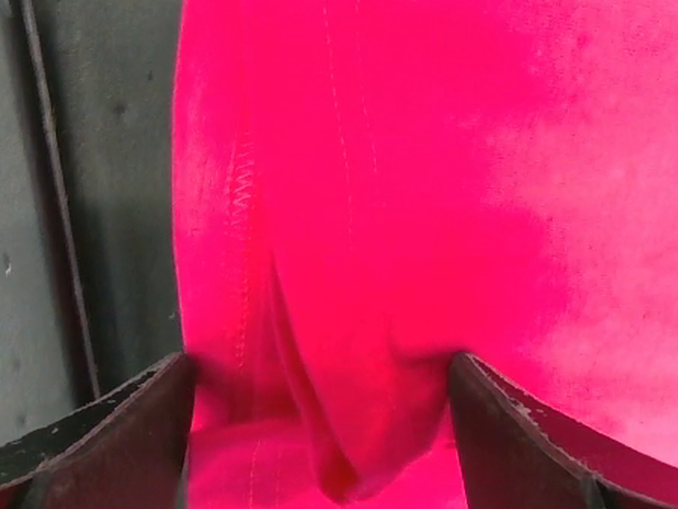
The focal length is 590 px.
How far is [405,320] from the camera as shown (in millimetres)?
140

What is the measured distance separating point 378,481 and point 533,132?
9.3 cm

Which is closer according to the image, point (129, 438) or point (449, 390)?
point (129, 438)

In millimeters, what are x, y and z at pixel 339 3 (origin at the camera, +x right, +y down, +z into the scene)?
(0, -49, 118)

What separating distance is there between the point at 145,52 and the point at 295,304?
60 mm

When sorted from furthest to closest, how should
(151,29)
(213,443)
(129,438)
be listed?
(213,443) > (151,29) > (129,438)

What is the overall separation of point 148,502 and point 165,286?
4.7cm

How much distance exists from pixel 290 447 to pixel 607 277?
9.2 cm

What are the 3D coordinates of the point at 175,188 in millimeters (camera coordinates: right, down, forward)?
(-34, -14, 123)

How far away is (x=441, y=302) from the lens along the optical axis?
0.463 feet

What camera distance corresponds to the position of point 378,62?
4.87 inches

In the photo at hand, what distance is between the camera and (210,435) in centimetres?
13.9

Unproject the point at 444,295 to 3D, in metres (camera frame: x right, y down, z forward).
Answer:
(0.025, 0.010, 0.141)

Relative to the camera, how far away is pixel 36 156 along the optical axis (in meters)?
0.116

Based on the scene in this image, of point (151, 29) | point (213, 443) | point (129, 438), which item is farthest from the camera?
point (213, 443)

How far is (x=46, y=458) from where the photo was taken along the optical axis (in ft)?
0.261

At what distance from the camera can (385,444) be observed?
145mm

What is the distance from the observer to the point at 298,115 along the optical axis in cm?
12.1

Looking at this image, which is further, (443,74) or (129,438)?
(443,74)

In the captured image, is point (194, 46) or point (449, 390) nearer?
point (194, 46)

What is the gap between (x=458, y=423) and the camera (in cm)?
13.5

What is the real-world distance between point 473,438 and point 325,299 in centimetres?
4.3

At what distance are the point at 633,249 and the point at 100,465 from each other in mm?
134
